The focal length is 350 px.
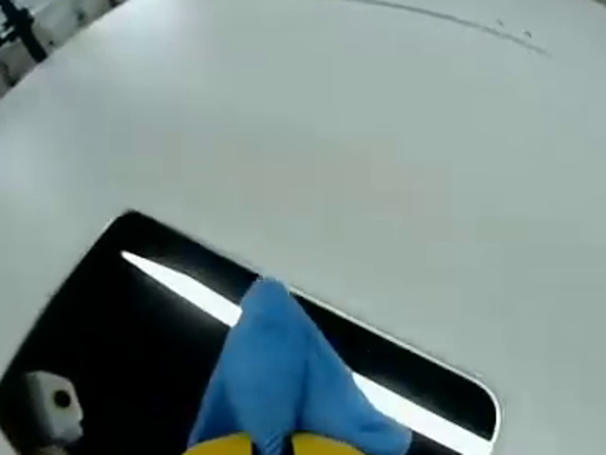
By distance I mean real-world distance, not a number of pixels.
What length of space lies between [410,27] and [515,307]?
29.1cm

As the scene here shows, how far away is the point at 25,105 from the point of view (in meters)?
0.355

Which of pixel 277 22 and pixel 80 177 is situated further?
pixel 277 22

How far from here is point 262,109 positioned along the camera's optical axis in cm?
24.0

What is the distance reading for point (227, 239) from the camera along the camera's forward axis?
0.179 metres

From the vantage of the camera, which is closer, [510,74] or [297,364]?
[297,364]

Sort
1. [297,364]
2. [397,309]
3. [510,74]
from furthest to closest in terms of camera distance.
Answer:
[510,74], [397,309], [297,364]

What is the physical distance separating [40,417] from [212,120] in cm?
22.2

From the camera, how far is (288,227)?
7.06 inches

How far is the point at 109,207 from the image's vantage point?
0.205 metres

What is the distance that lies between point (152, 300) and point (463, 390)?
0.488 feet

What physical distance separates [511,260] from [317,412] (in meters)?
0.125

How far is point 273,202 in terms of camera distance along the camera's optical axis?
0.190 metres

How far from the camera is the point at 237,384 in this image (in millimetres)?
106

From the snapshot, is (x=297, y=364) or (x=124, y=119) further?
(x=124, y=119)

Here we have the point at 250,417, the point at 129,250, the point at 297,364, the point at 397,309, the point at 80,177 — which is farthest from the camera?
the point at 80,177

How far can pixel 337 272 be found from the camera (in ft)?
0.533

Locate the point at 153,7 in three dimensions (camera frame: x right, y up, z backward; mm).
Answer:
(-233, 389, -477)

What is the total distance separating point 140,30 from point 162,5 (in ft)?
0.358

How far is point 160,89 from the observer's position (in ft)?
0.927

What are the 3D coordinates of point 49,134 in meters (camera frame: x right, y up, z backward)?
(-0.254, 0.107, -0.284)

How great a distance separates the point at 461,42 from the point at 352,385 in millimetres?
329

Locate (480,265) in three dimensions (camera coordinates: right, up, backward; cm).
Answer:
(8.8, -1.6, -15.8)
